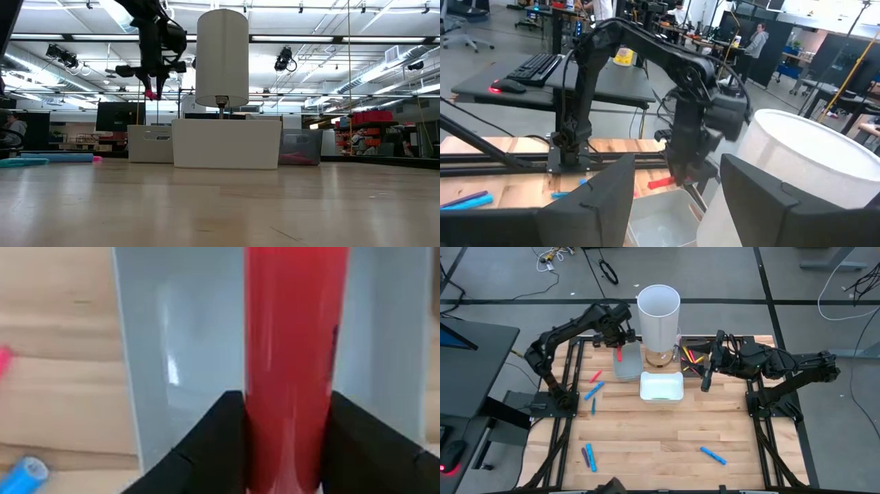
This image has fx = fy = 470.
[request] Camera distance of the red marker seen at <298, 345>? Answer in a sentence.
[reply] The red marker seen at <298, 345> sits 7.9cm from the camera.
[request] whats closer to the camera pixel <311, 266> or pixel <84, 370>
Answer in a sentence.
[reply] Weighing pixel <311, 266> against pixel <84, 370> for camera distance, the nearer is pixel <311, 266>.
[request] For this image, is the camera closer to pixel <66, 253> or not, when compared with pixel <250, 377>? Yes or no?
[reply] No.
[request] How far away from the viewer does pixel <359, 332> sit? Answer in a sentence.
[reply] From the viewpoint of this photo, pixel <359, 332> is 27.1cm away.
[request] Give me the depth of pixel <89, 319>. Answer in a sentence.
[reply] In this image, the depth of pixel <89, 319> is roughly 26.1cm.
